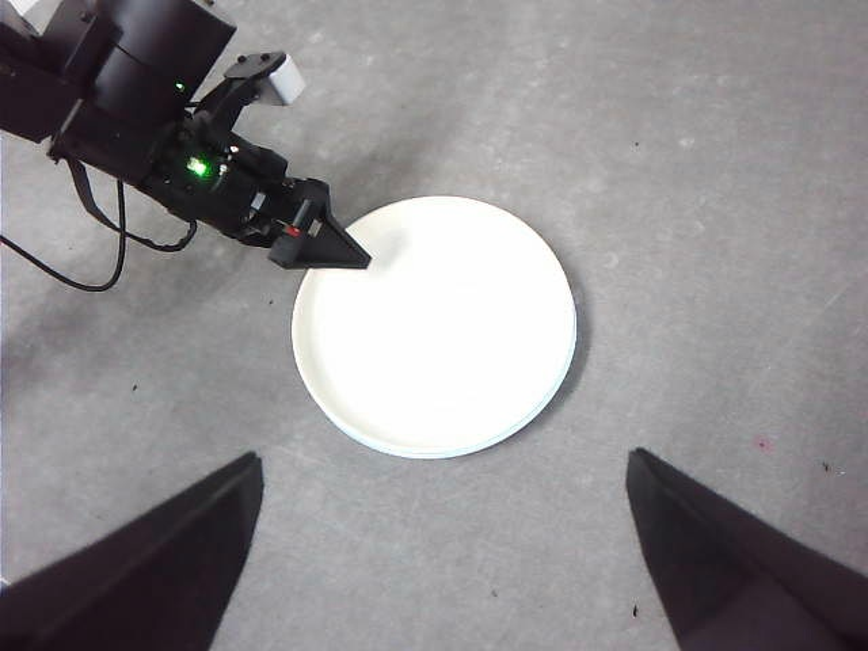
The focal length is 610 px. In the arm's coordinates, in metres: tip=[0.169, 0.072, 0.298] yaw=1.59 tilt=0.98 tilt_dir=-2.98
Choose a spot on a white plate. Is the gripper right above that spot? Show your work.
White plate: pixel (436, 326)
Going straight down, the gripper lands at: (539, 645)
Gap right in the picture ≈ -0.060 m
Gap up in the picture ≈ 0.213 m
Picture right, in the arm's axes = (cos(yaw), sin(yaw)) = (cos(1.59), sin(1.59)) = (-0.019, 1.000)
Picture up, in the arm's axes = (-sin(yaw), cos(yaw)) = (-1.000, -0.019)
Move = gap right * picture right + gap up * picture up = -0.060 * (-0.019, 1.000) + 0.213 * (-1.000, -0.019) = (-0.212, -0.064) m
Goal = tip + move = (0.169, 0.072) + (-0.212, -0.064) = (-0.043, 0.008) m
Distance to move = sqrt((-0.212)^2 + (-0.064)^2) = 0.221 m
Lined up (within 0.02 m)? 0.221 >= 0.02, so no
